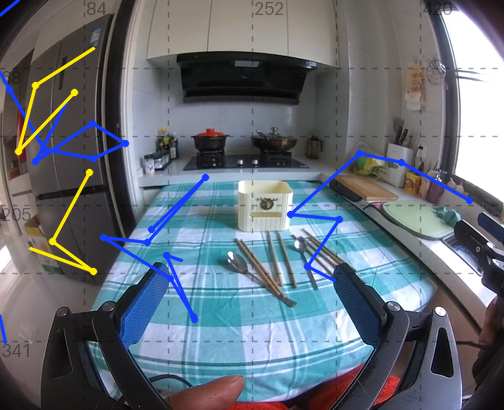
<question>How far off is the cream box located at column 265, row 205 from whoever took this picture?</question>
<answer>55.9 centimeters</answer>
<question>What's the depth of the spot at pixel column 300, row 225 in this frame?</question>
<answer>63.2 centimeters</answer>
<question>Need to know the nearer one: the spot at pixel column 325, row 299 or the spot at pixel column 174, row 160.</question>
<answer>the spot at pixel column 325, row 299</answer>
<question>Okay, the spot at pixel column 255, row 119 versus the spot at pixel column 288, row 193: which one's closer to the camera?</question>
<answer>the spot at pixel column 288, row 193</answer>
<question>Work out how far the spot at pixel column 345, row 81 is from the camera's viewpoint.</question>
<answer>97.0 centimeters</answer>
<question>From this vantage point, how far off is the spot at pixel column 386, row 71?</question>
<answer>75.2 centimeters</answer>
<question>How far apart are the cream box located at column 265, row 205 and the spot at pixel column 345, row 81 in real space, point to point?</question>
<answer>109.3 centimeters</answer>
